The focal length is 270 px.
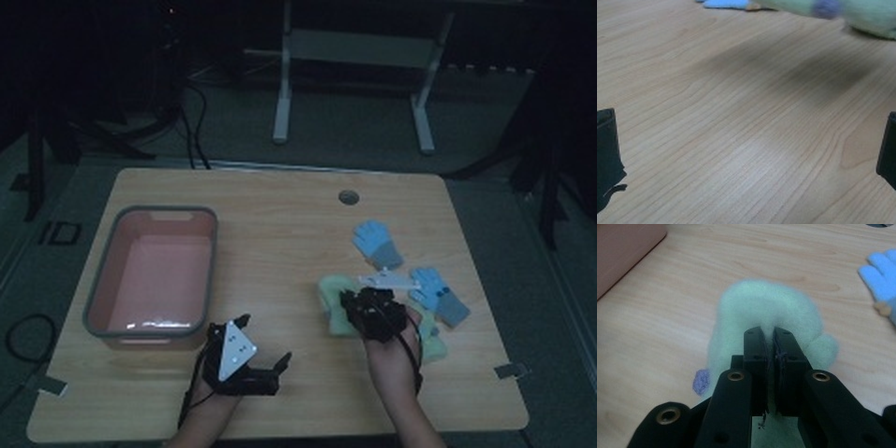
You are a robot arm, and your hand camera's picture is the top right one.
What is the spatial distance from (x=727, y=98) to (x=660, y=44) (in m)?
0.12

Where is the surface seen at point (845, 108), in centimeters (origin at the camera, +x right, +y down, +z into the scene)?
(6.9, -0.3, 19.9)

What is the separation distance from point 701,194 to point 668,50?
0.17m

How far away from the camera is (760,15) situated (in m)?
0.34

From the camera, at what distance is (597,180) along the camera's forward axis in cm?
7.4

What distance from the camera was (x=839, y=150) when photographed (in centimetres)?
16.8

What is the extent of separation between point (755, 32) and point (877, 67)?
127 millimetres

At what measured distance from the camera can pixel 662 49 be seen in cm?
27.0

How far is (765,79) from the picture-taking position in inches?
8.94

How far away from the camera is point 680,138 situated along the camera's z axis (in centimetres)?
17.5

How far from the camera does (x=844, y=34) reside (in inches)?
11.45

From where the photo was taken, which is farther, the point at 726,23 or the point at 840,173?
the point at 726,23

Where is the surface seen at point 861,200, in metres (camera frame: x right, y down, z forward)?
(0.058, 0.045, 0.142)

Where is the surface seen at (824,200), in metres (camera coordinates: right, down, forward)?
(0.039, 0.045, 0.142)

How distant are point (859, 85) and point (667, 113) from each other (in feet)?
0.49

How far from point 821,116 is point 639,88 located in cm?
14.5

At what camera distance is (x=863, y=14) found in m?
0.16

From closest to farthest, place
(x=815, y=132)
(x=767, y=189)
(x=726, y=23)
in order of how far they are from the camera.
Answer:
1. (x=767, y=189)
2. (x=815, y=132)
3. (x=726, y=23)

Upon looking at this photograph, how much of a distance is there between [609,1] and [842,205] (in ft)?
1.38

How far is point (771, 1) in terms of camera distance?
177 mm

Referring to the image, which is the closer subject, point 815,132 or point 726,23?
point 815,132

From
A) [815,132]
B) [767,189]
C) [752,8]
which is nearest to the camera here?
[767,189]

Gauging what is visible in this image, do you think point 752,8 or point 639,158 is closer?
point 639,158
